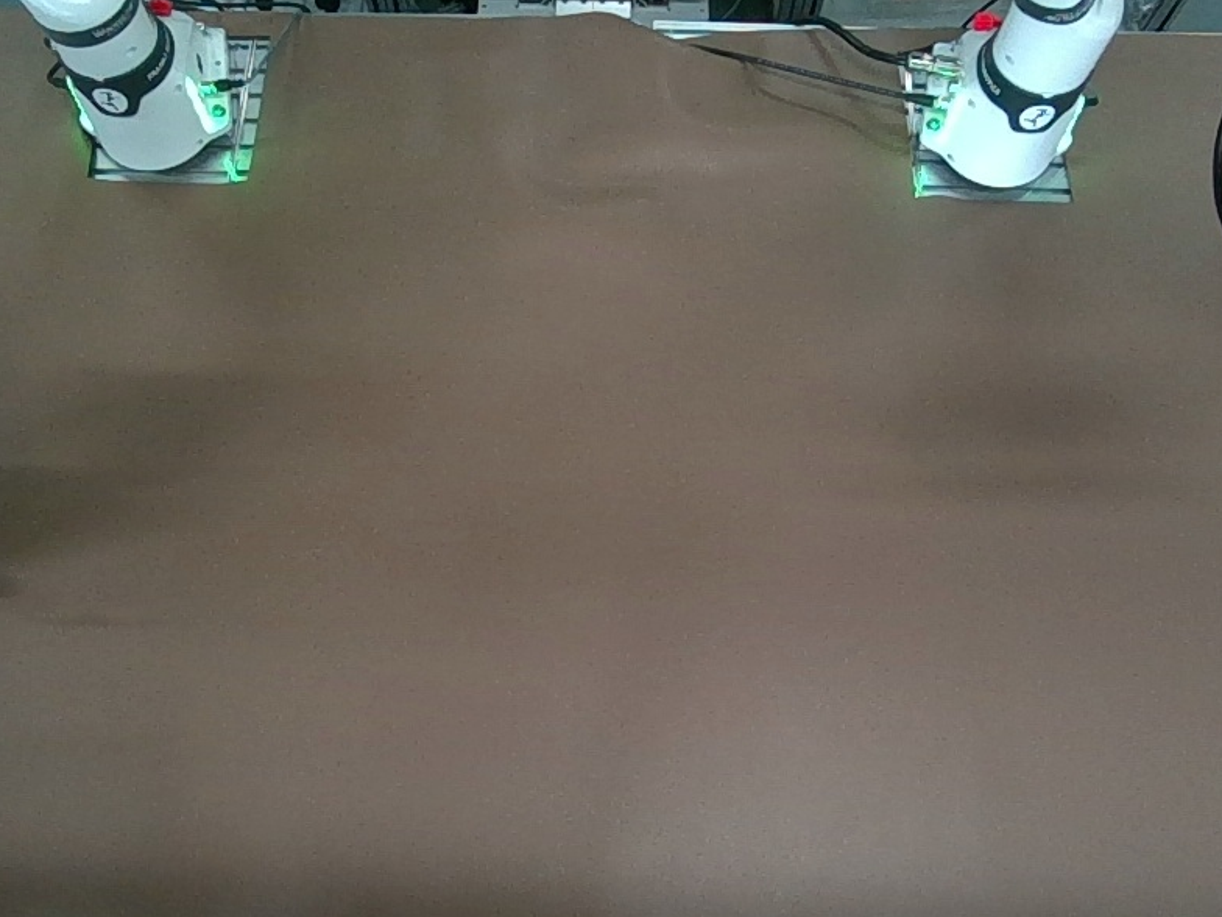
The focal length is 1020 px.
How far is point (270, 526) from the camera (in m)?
1.105
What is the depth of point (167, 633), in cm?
107.0
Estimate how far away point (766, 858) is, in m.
0.998
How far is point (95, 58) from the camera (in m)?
1.099
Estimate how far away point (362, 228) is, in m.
1.228
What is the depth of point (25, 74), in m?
1.301
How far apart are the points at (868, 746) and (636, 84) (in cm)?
83.7
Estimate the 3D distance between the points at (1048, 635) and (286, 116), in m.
1.089
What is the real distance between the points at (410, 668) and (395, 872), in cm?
20.2
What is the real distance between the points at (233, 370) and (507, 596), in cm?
41.8
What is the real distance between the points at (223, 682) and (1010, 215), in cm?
105.8
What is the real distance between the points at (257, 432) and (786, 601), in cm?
61.4
